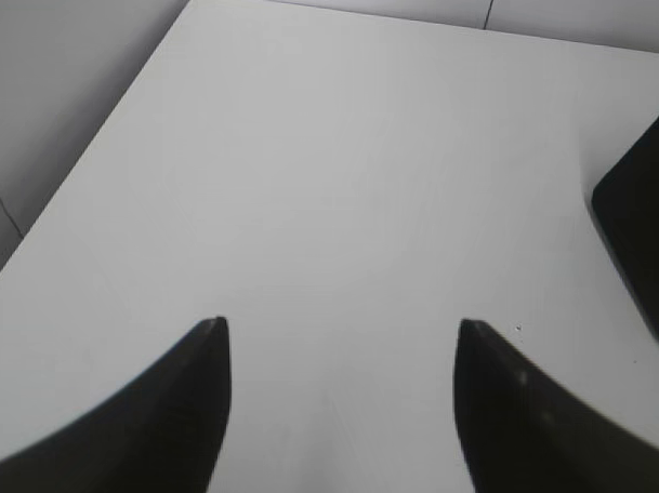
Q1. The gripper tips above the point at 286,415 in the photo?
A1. Yes.

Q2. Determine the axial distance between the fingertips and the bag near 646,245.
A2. 27.6 centimetres.

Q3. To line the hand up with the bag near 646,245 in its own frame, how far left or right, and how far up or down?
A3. 23.6 centimetres to the right / 9.6 centimetres down.

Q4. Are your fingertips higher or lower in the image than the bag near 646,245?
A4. Lower.

